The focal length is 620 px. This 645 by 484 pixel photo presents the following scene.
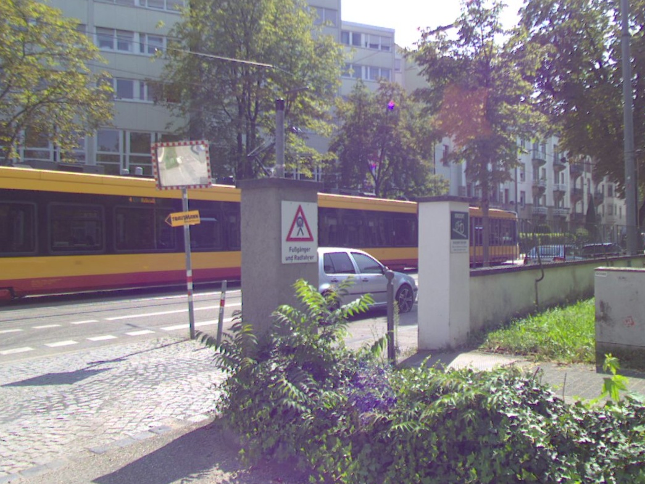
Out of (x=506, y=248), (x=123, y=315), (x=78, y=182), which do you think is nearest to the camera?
(x=506, y=248)

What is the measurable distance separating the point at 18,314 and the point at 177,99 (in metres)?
21.5

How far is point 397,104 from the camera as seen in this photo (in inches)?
1695

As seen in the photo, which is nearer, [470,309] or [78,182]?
[470,309]

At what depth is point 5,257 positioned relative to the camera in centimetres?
1485

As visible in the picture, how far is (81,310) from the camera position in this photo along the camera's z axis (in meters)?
15.0

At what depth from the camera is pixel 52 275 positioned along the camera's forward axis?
15.7m

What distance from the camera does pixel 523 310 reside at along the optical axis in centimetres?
933

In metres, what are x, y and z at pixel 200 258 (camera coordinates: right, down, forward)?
(-3.77, 0.47, 19.26)

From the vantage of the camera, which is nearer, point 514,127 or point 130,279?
point 130,279

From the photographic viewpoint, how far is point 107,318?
43.4 feet

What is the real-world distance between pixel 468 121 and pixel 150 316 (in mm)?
10825

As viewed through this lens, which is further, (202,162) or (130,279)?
(130,279)

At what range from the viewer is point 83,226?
1639 cm

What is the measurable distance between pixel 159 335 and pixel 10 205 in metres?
6.40

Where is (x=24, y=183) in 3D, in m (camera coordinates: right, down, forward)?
(-7.23, -1.40, 15.24)

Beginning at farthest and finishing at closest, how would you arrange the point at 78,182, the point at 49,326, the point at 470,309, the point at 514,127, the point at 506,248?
the point at 514,127 > the point at 78,182 > the point at 49,326 > the point at 506,248 > the point at 470,309

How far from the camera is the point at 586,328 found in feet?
27.4

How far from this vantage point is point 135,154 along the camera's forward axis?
135 feet

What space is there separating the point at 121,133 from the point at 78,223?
2154 centimetres

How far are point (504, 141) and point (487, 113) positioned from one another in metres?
1.41

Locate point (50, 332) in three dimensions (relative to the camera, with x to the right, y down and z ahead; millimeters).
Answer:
(-4828, 1563, 11217)

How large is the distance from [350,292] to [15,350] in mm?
7170
